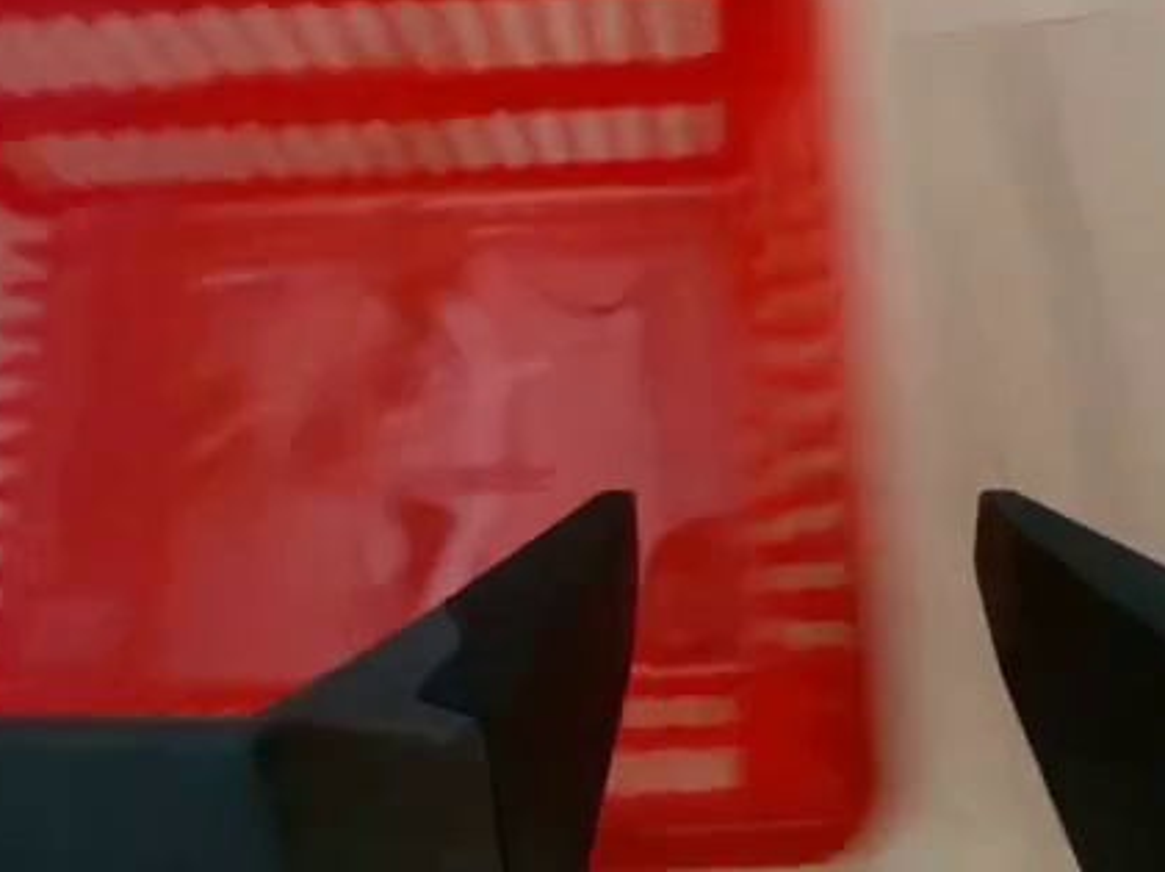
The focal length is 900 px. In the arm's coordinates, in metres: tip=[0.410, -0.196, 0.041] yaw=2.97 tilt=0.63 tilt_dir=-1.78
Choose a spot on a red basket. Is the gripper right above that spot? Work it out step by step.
Red basket: pixel (333, 244)
Where the gripper would land: (773, 567)
Offset right in the image ≈ -0.079 m
Offset up in the image ≈ 0.055 m
Image right, in the arm's axes = (cos(yaw), sin(yaw)) = (cos(2.97), sin(2.97)) = (-0.985, 0.171)
Image up, in the arm's axes = (-sin(yaw), cos(yaw)) = (-0.171, -0.985)
Move = offset right · image right + offset up · image up = -0.079 · (-0.985, 0.171) + 0.055 · (-0.171, -0.985) = (0.068, -0.068) m
New position = tip + move = (0.410, -0.196) + (0.068, -0.068) = (0.478, -0.264) m
Length of the move = √(0.068² + (-0.068)²) = 0.096 m
Lined up (within 0.02 m)? 0.096 ≥ 0.02, so no
